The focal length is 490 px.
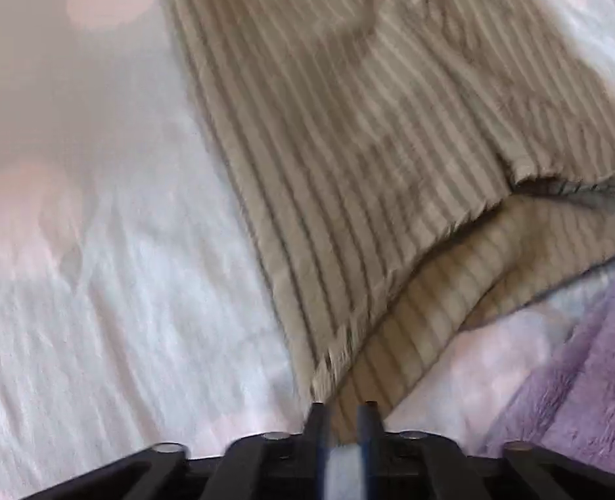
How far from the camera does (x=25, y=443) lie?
0.195m

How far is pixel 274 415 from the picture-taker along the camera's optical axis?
224mm

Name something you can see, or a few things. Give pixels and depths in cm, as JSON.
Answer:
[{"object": "white bed sheet", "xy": [18, 286], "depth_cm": 22.2}]

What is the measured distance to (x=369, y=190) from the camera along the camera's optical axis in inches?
10.23

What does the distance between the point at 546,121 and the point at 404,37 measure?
0.114 metres

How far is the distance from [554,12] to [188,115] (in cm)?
35.9

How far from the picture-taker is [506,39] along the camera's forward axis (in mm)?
339

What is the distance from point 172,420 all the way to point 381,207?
0.151m

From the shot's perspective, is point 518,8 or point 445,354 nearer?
point 445,354

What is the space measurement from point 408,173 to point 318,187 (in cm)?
5.2

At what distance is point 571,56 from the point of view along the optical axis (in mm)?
360

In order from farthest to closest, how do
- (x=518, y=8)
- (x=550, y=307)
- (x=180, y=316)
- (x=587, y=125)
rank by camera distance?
1. (x=518, y=8)
2. (x=587, y=125)
3. (x=550, y=307)
4. (x=180, y=316)

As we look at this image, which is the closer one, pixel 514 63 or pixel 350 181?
pixel 350 181

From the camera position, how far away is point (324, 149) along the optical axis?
26.8cm

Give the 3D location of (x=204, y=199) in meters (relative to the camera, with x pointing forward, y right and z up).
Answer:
(0.257, -0.055, 0.027)

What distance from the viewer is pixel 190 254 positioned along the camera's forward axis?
0.245 metres

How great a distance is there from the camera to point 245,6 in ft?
0.990

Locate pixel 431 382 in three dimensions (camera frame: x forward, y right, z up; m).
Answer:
(0.245, 0.065, -0.069)
